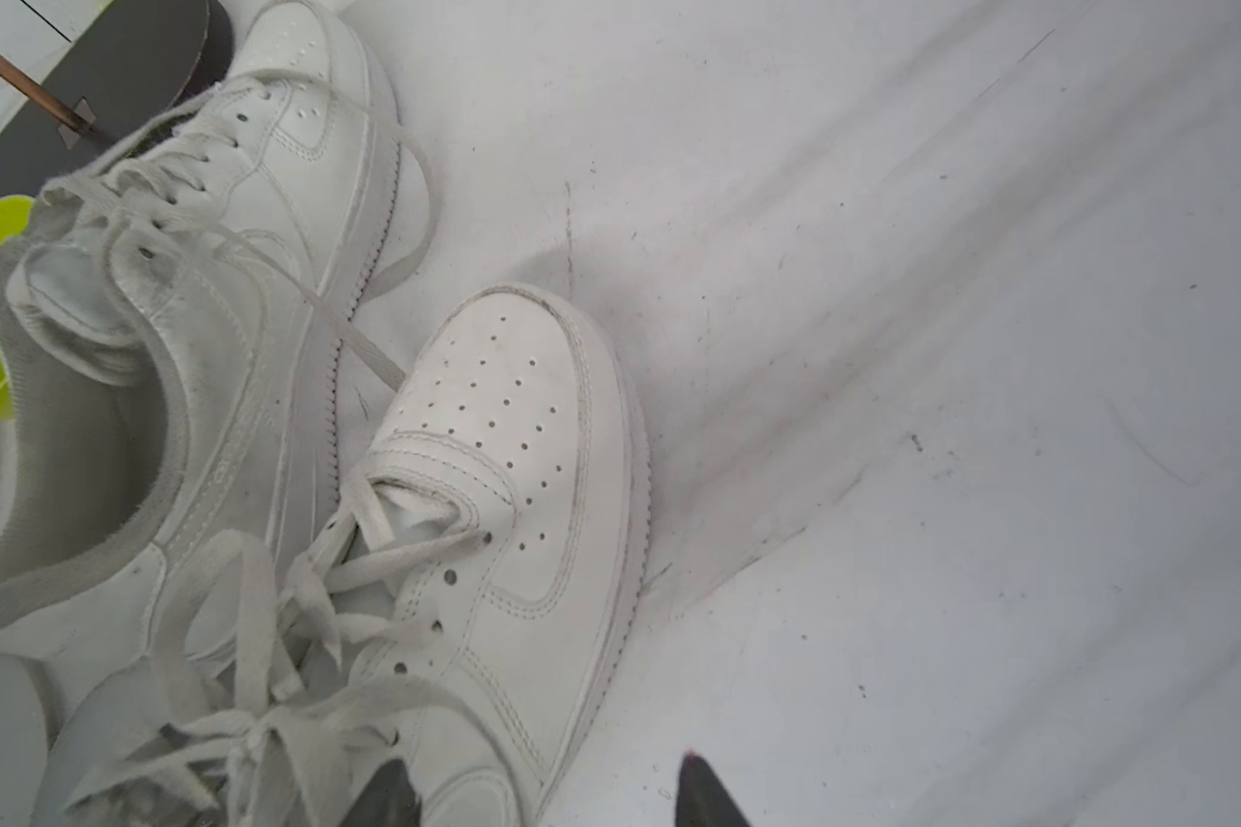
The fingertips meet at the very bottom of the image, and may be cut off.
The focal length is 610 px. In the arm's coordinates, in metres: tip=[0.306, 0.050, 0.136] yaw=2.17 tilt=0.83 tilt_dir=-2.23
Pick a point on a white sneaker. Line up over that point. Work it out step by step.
White sneaker: pixel (458, 600)
Spot straight below the gripper: (658, 722)
Gap right in the image ≈ -0.047 m
Gap up in the image ≈ 0.033 m
Image right, in the arm's axes = (cos(yaw), sin(yaw)) = (cos(2.17), sin(2.17)) = (-0.564, 0.826)
Image up, in the arm's axes = (-sin(yaw), cos(yaw)) = (-0.826, -0.564)
Move = gap right × image right + gap up × image up = -0.047 × (-0.564, 0.826) + 0.033 × (-0.826, -0.564) = (-0.001, -0.057) m
Goal = tip + move = (0.306, 0.050) + (-0.001, -0.057) = (0.305, -0.007) m
Distance to move = √((-0.001)² + (-0.057)²) = 0.057 m
Lined up before moving (within 0.02 m)? 0.057 ≥ 0.02, so no
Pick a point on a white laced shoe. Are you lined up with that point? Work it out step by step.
White laced shoe: pixel (175, 291)
Spot straight below the gripper: (658, 722)
Gap right in the image ≈ -0.132 m
Gap up in the image ≈ 0.120 m
Image right, in the arm's axes = (cos(yaw), sin(yaw)) = (cos(2.17), sin(2.17)) = (-0.564, 0.826)
Image up, in the arm's axes = (-sin(yaw), cos(yaw)) = (-0.826, -0.564)
Move = gap right × image right + gap up × image up = -0.132 × (-0.564, 0.826) + 0.120 × (-0.826, -0.564) = (-0.025, -0.177) m
Goal = tip + move = (0.306, 0.050) + (-0.025, -0.177) = (0.281, -0.127) m
Distance to move = √((-0.025)² + (-0.177)²) = 0.179 m
Lined up (within 0.02 m)? 0.179 ≥ 0.02, so no
